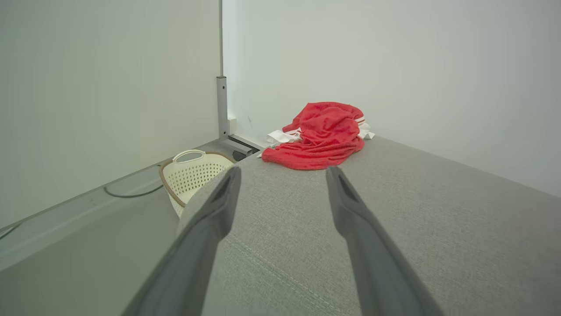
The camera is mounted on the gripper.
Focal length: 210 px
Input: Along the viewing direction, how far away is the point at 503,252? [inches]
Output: 10.0 inches
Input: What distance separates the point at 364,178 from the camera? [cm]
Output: 37.2 centimeters
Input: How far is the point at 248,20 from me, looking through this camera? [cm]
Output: 87.5 centimeters
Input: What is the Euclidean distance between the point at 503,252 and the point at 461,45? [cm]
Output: 55.5 centimeters
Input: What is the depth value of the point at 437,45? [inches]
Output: 22.4 inches
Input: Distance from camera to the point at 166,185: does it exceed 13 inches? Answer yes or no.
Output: yes
